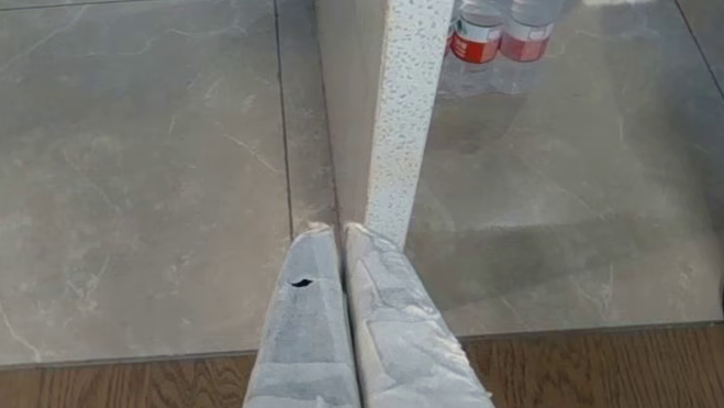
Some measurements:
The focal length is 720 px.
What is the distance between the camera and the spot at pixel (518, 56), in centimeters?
99.7 cm.
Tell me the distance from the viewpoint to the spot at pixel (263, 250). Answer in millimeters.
869 mm.
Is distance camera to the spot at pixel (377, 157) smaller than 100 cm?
Yes.
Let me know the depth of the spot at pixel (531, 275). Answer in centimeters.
87.7 cm.
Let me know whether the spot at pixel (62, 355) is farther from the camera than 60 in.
No.
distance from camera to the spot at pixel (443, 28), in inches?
18.6 in.
